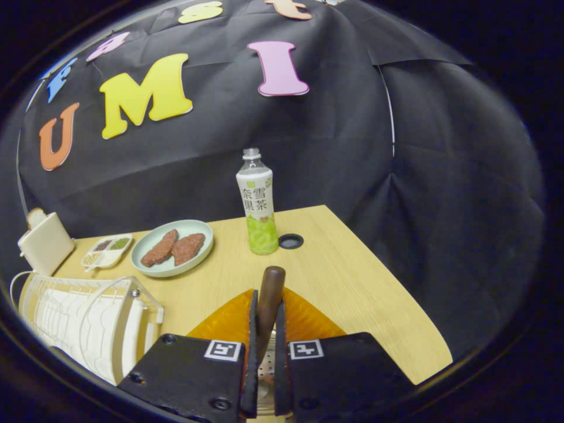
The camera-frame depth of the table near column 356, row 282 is 25.7 centimeters.
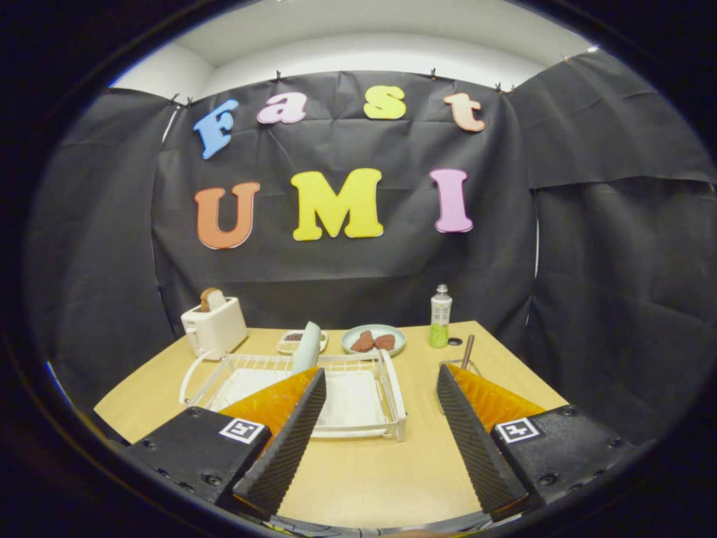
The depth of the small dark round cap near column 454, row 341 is 65.3 centimeters.
